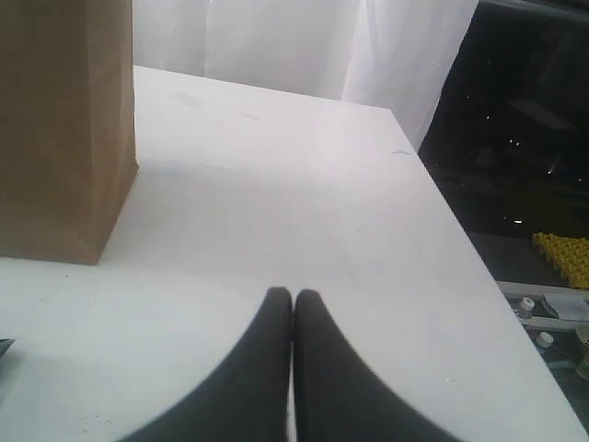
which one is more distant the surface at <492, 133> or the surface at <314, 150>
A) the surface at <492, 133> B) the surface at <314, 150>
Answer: A
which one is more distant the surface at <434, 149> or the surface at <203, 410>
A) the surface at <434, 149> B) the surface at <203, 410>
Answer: A
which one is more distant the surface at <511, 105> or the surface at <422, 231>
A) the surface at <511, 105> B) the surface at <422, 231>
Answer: A
